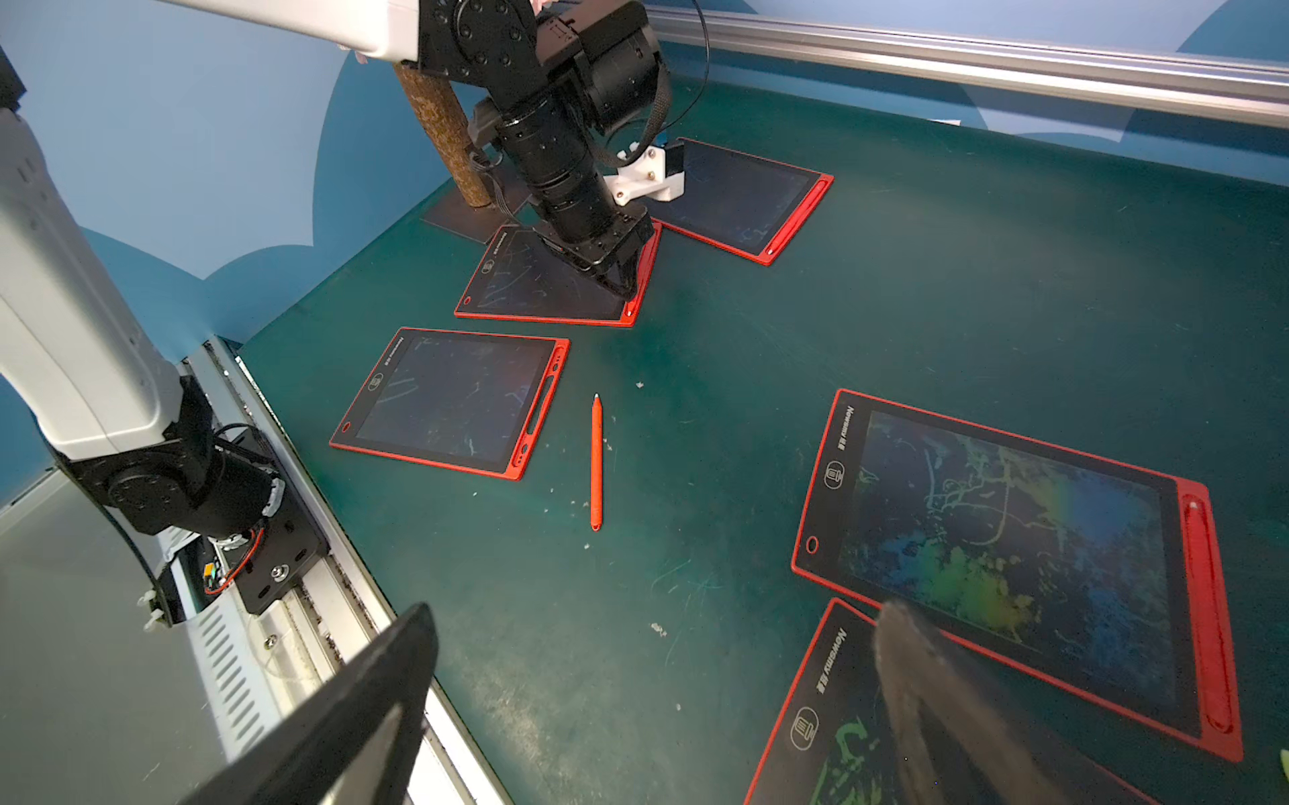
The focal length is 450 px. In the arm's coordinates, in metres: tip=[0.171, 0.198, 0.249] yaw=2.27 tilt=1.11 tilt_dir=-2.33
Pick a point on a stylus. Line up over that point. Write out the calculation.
Stylus: pixel (597, 409)
Where the gripper would land: (726, 699)
Offset right in the picture ≈ -0.099 m
Offset up in the picture ≈ 0.209 m
Picture right, in the arm's axes = (cos(yaw), sin(yaw)) = (cos(2.27), sin(2.27)) = (-0.644, 0.765)
Picture up, in the arm's axes = (-sin(yaw), cos(yaw)) = (-0.765, -0.644)
Move = offset right × picture right + offset up × picture up = -0.099 × (-0.644, 0.765) + 0.209 × (-0.765, -0.644) = (-0.096, -0.210) m
New position = tip + move = (0.171, 0.198) + (-0.096, -0.210) = (0.075, -0.012) m
Length of the move = √((-0.096)² + (-0.210)²) = 0.231 m
Already lined up (within 0.02 m)? 0.231 ≥ 0.02, so no
